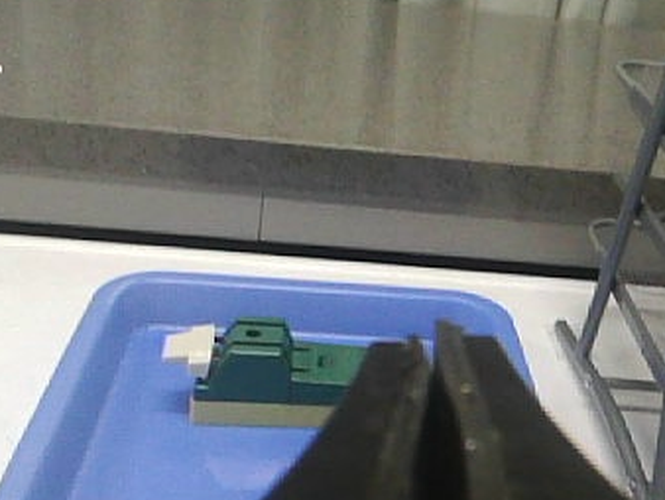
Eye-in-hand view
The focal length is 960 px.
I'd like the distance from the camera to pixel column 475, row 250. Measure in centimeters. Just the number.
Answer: 76.1
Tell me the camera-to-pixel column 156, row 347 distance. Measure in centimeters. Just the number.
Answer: 62.1
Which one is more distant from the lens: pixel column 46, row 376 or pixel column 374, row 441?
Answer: pixel column 46, row 376
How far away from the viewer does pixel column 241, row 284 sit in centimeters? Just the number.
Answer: 64.3
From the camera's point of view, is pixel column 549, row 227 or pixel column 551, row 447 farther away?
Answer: pixel column 549, row 227
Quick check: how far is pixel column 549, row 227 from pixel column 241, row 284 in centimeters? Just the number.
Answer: 25.4
